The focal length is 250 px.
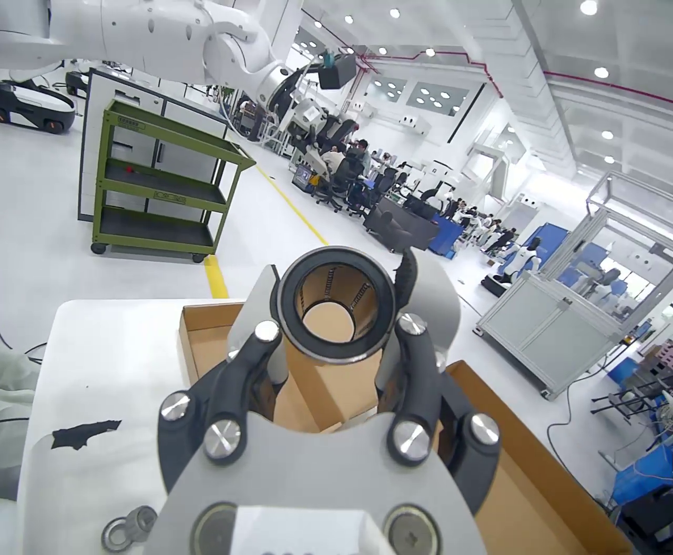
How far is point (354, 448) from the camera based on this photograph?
0.057 metres

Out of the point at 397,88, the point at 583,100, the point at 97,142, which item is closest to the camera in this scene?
the point at 97,142

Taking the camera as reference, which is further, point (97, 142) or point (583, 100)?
point (583, 100)

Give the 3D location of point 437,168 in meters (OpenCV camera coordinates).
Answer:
(1.539, -1.387, 3.456)

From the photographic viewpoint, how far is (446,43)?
4.873m

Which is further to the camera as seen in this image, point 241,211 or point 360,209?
point 360,209

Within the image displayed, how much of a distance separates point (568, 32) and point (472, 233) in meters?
3.991

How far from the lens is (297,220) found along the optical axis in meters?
2.979

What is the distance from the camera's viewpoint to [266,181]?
12.476 feet

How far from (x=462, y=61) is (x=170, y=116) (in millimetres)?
6937

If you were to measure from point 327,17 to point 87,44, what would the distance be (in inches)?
305.43

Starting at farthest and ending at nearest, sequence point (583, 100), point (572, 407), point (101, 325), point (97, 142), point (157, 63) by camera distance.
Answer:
point (583, 100)
point (572, 407)
point (97, 142)
point (101, 325)
point (157, 63)

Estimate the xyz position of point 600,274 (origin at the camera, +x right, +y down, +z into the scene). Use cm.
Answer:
(247.3, 5.8, 207.6)

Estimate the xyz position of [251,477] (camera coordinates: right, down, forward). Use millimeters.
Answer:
(-17, 45, 52)

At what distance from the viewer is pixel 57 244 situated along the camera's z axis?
1.238 metres

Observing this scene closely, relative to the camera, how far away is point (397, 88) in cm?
650.5

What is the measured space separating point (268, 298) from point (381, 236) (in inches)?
145.55

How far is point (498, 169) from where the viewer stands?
20.029 ft

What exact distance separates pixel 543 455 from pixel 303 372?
41.8 centimetres

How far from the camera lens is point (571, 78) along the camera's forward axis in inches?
163.87

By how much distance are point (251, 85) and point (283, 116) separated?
0.213 feet

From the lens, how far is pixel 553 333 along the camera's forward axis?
2.173 metres
